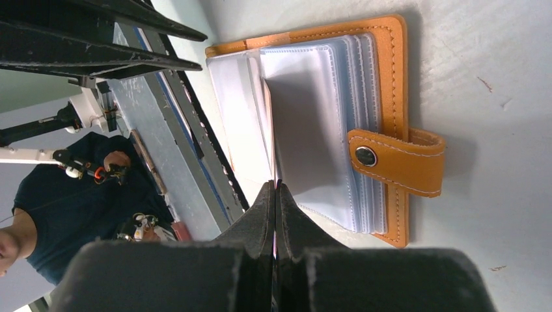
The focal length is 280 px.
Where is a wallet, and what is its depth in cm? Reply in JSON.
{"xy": [311, 84], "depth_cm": 11.7}
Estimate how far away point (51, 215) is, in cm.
92.7
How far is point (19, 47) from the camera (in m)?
0.15
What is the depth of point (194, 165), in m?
0.36
